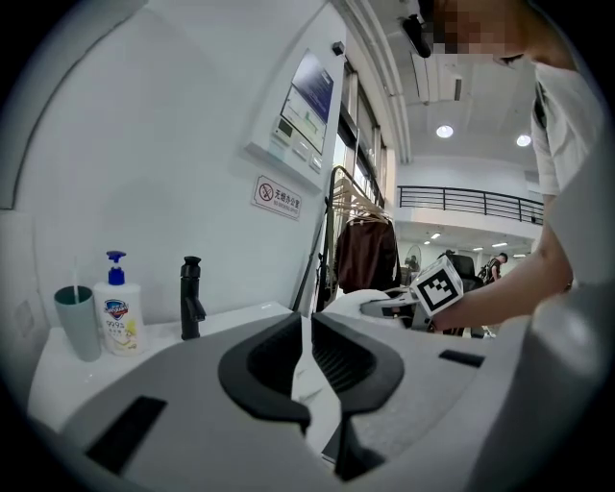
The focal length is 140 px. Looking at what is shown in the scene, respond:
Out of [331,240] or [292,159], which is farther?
[331,240]

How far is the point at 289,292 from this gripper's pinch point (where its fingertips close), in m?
0.608

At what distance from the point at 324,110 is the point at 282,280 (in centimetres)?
92.9

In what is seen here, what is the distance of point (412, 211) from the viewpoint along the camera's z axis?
14.142ft

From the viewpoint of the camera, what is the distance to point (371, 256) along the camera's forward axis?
1199 millimetres

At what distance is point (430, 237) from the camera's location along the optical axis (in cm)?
437.0

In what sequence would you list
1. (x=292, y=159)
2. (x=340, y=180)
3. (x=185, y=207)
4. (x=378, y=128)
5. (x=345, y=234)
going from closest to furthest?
(x=185, y=207), (x=292, y=159), (x=340, y=180), (x=345, y=234), (x=378, y=128)

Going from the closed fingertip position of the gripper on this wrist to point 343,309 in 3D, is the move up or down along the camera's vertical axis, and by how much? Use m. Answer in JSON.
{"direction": "down", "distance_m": 0.087}

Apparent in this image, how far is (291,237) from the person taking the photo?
25.56 inches

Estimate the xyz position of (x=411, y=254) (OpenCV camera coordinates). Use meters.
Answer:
(2.805, 0.285, 3.335)

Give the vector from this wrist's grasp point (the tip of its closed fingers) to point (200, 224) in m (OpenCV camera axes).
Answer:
(-0.298, -0.106, 0.234)

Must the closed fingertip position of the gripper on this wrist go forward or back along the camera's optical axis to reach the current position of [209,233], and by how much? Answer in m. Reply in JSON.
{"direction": "forward", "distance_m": 0.259}

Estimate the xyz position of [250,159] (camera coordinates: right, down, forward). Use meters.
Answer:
(-0.188, -0.283, 0.432)

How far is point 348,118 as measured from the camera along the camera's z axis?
141.9cm

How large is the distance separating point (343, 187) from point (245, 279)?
77.2cm

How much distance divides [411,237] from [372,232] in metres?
4.902

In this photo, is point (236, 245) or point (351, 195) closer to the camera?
point (236, 245)

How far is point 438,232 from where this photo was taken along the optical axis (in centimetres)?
408.2

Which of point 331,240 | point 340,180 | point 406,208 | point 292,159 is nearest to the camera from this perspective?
point 292,159

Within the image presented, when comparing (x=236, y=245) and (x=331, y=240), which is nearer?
(x=236, y=245)

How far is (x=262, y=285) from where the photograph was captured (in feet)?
1.793

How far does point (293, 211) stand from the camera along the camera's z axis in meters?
0.638

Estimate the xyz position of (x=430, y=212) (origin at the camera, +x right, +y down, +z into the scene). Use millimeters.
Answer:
(4258, -1047, 3975)

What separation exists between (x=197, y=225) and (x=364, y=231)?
1269mm

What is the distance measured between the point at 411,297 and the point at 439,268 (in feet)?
0.244

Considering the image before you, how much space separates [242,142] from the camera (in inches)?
15.51

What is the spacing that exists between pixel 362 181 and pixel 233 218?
2465mm
